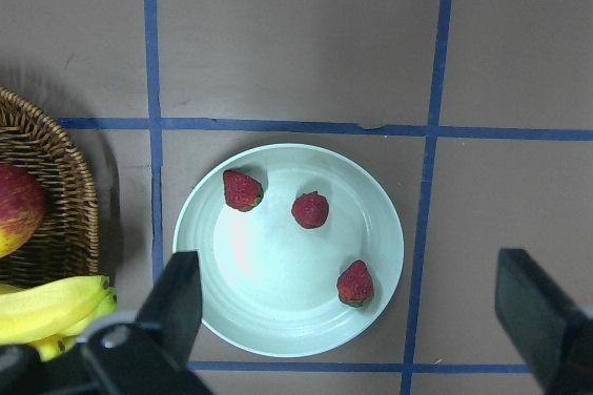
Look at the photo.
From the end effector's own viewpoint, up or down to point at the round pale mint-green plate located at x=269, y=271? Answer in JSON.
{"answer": "down"}
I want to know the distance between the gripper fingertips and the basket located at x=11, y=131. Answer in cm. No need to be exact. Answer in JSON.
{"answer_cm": 37}
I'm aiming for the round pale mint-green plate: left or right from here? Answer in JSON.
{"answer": "left"}
